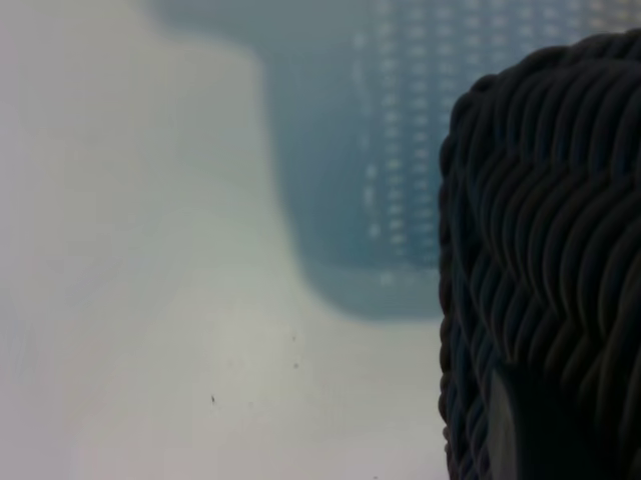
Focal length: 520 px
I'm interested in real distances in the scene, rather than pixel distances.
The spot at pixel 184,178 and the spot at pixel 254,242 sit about 4.1 centimetres from each other.
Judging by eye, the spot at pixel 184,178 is 21.7 centimetres from the camera.
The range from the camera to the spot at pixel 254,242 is 23.2 centimetres.
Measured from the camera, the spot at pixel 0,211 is 20.7 centimetres away.
